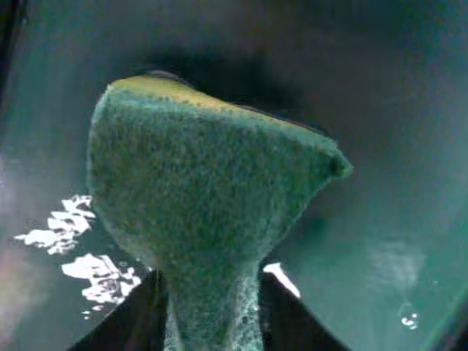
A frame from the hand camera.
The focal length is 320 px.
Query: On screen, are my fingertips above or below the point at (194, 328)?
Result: above
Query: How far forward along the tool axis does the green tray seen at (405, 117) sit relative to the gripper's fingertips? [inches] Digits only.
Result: 1.0
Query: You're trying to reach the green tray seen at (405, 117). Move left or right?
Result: right
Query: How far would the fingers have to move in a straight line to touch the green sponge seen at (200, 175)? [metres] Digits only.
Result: 0.039
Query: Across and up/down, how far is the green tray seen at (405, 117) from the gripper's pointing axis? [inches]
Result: right 2.4, then up 1.8
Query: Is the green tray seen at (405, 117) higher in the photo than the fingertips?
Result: yes
